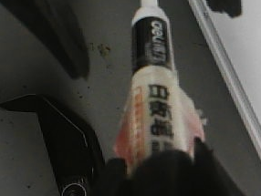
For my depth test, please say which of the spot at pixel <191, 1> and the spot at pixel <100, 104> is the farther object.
The spot at pixel <100, 104>
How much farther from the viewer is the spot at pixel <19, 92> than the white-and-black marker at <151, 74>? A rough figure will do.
Approximately 985 millimetres
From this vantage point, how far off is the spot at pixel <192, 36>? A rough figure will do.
Approximately 1117 millimetres
